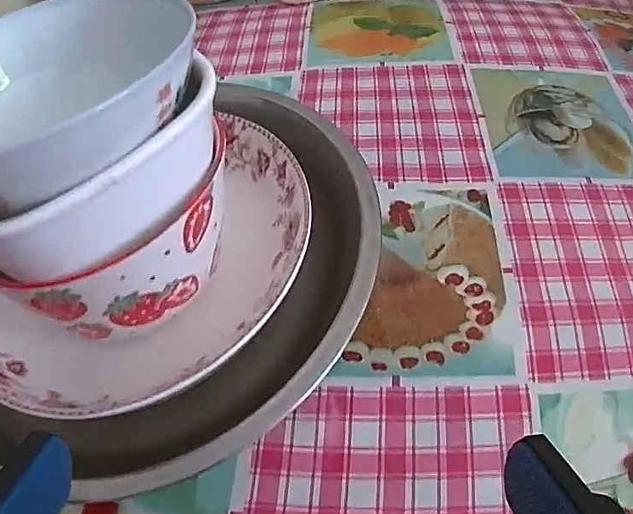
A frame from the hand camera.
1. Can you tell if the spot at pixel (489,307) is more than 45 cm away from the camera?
nope
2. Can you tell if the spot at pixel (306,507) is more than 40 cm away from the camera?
nope
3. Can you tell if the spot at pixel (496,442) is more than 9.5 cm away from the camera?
yep
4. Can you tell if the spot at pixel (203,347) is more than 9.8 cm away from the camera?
yep
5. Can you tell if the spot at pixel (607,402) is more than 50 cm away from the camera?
nope
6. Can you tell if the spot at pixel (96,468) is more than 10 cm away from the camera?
yep
